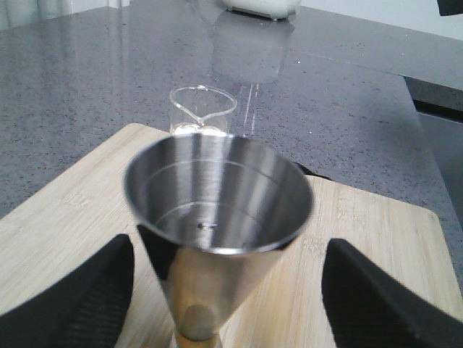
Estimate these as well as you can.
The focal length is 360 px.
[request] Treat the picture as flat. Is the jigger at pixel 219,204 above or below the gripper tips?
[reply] The jigger at pixel 219,204 appears above the gripper tips in the picture.
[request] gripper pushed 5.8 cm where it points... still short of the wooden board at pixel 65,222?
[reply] Yes
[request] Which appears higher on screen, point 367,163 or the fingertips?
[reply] In the camera image, point 367,163 appears higher than the fingertips.
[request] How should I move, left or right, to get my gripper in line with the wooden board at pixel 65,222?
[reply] In the photo, the wooden board at pixel 65,222 is found to the left of the gripper.
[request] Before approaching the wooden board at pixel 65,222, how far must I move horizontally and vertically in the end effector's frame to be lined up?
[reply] To line the gripper up with the wooden board at pixel 65,222 in its own frame, it should move 4.0 in left and 1.7 in down.
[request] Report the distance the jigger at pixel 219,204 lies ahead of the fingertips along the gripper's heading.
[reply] Depth-wise, along the approach, the jigger at pixel 219,204 lies in front of the fingers by 0.4 in.
